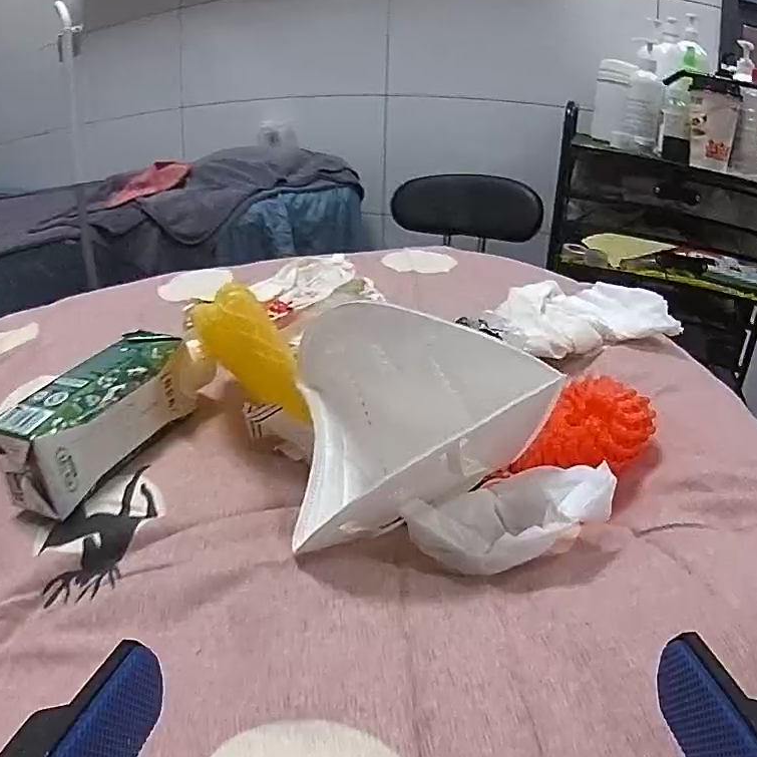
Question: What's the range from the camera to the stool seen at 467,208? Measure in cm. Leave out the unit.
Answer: 113

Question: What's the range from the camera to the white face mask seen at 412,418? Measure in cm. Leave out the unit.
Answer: 26

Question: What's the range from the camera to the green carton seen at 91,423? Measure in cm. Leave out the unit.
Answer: 25

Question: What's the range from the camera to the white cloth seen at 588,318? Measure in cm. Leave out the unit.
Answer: 38

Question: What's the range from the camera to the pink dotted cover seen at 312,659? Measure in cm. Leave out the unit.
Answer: 19

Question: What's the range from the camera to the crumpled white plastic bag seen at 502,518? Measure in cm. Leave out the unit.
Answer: 24

